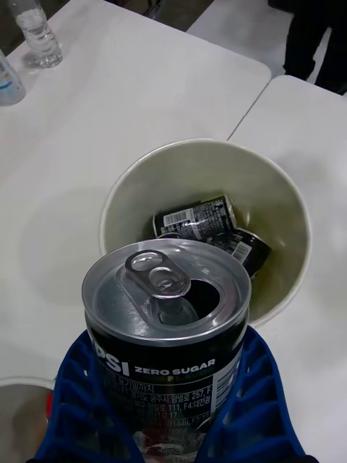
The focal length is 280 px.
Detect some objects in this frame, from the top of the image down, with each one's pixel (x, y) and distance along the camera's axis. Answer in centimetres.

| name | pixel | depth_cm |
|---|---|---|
| clear plastic bottle | [30, 15] | 61.8 |
| white bucket | [266, 202] | 34.0 |

